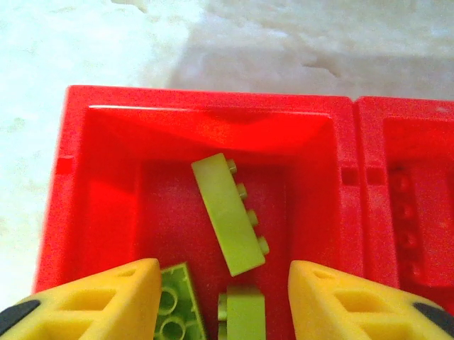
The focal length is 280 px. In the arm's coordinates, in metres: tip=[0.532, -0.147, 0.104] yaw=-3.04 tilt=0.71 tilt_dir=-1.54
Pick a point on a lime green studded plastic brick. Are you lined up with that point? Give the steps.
Lime green studded plastic brick: at (234, 223)
Spot straight below the gripper: (215, 260)
Error right in the image ~ 0.008 m
Error up in the image ~ 0.021 m
Image right, in the arm's axes = (cos(yaw), sin(yaw)) = (cos(-3.04), sin(-3.04)) = (-0.995, -0.101)
Image up, in the arm's axes = (-sin(yaw), cos(yaw)) = (0.101, -0.995)
Move = error right * image right + error up * image up = 0.008 * (-0.995, -0.101) + 0.021 * (0.101, -0.995) = (-0.006, -0.022) m
Target = tip + move = (0.532, -0.147) + (-0.006, -0.022) = (0.526, -0.169) m
Length of the move = sqrt((-0.006)**2 + (-0.022)**2) = 0.023 m
Lined up (within 0.02 m)? 0.023 >= 0.02, so no
